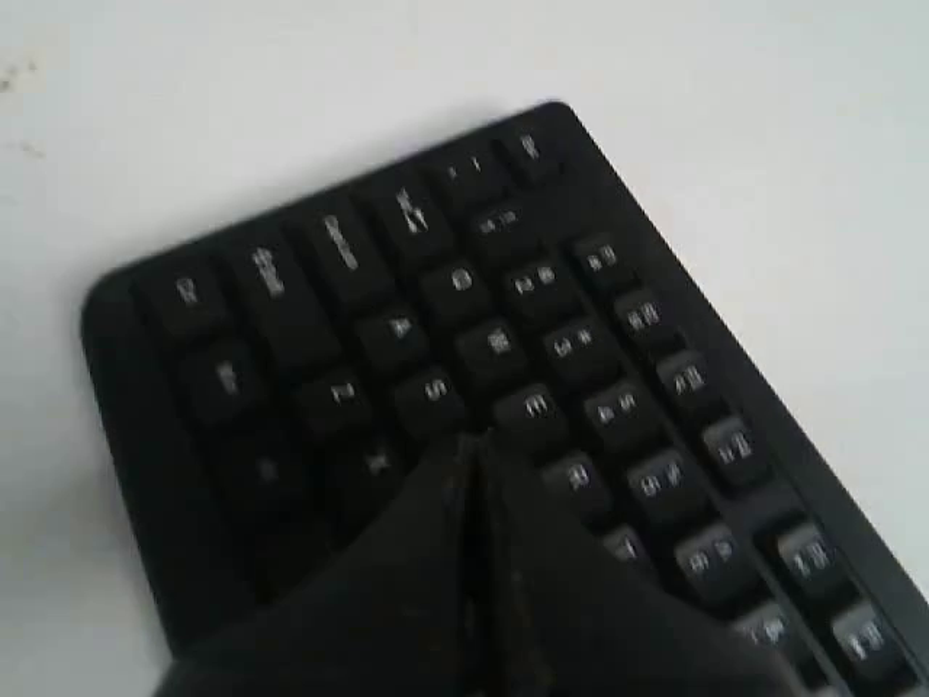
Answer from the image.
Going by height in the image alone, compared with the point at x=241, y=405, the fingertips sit lower.
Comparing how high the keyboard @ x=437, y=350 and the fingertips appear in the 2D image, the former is higher.
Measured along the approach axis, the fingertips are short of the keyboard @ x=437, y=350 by 2.2 in.
